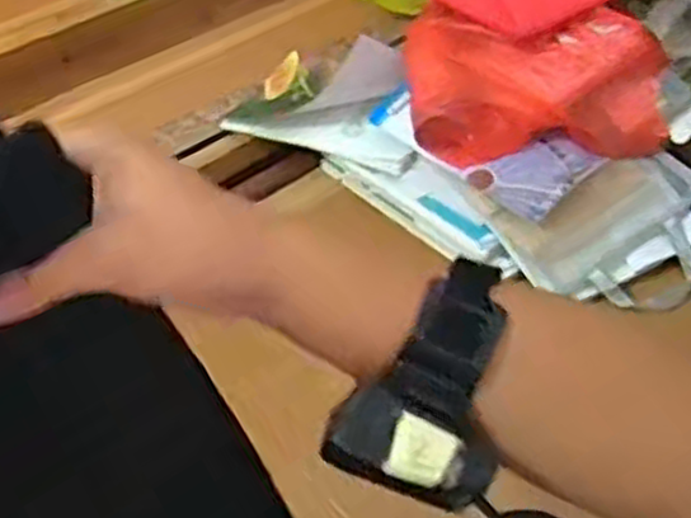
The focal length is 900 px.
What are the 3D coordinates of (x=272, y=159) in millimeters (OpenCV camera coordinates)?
(-89, -125, 1130)

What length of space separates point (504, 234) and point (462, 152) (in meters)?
0.10

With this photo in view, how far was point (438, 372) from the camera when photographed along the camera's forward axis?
39.4 cm

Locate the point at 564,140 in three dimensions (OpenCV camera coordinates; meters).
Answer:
(0.243, -0.130, 0.974)

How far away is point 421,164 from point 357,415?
662 millimetres

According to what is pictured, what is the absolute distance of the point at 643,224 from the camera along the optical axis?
963mm

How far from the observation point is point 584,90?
36.81 inches

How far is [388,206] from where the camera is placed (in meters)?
1.05

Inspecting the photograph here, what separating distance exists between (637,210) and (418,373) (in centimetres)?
64.7

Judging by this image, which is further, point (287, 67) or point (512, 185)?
point (287, 67)

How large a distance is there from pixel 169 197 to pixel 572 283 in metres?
0.64

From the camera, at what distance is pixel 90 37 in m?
0.92

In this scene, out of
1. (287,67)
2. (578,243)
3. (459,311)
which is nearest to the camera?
(459,311)

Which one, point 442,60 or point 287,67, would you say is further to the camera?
point 287,67

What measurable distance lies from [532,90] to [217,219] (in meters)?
0.64

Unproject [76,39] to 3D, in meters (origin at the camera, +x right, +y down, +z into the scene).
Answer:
(-0.266, -0.220, 0.915)

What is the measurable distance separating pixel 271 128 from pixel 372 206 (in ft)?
0.58

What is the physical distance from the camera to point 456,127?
38.18 inches

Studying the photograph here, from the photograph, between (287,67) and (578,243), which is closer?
(578,243)

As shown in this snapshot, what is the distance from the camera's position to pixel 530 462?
403 mm

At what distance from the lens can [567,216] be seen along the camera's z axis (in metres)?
0.94

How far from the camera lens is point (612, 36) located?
94.7 centimetres

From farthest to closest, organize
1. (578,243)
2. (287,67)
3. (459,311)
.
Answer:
(287,67) → (578,243) → (459,311)
